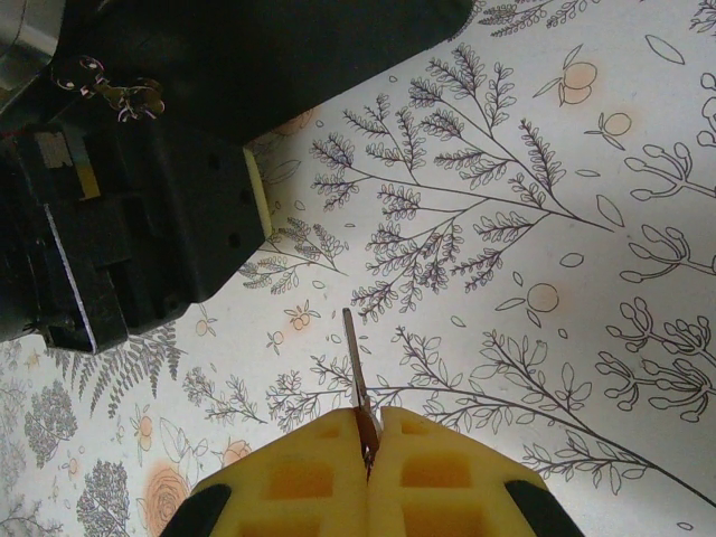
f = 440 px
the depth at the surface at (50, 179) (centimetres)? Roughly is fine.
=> About 11 centimetres.
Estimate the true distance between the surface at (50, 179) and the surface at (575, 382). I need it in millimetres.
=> About 152 millimetres.
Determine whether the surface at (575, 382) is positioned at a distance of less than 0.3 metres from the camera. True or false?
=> True.
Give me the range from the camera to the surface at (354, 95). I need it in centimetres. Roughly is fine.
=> About 18 centimetres.
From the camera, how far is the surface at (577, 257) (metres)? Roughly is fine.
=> About 0.13 metres.
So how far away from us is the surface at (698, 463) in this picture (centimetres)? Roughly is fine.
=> About 11 centimetres.
